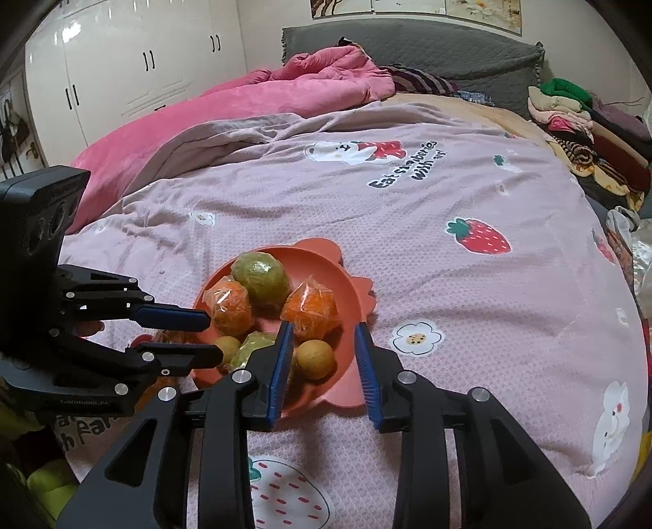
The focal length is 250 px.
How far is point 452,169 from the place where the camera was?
0.343 meters

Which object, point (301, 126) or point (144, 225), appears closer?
point (144, 225)

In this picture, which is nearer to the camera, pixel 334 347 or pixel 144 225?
pixel 334 347

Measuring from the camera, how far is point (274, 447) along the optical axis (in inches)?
4.79

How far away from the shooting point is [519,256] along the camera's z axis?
19.9 cm

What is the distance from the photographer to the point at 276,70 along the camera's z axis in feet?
3.997

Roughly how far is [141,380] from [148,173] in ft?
1.370

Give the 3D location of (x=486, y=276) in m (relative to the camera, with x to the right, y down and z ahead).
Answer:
(0.144, 0.007, 0.186)

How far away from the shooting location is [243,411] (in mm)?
64

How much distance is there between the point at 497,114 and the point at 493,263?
1.223 metres

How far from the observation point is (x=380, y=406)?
0.224ft

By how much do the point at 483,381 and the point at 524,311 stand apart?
0.239 ft

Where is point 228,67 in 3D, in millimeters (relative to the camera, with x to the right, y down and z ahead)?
(-1032, -2186, 1917)

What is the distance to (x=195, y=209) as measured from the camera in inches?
11.41

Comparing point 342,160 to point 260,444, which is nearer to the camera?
point 260,444

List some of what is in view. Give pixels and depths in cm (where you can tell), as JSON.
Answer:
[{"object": "whole pink duvet", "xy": [244, 101], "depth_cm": 47.7}, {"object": "grey headboard", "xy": [407, 45]}]

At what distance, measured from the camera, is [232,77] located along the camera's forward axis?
2032 millimetres

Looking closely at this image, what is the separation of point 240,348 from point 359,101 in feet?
2.931
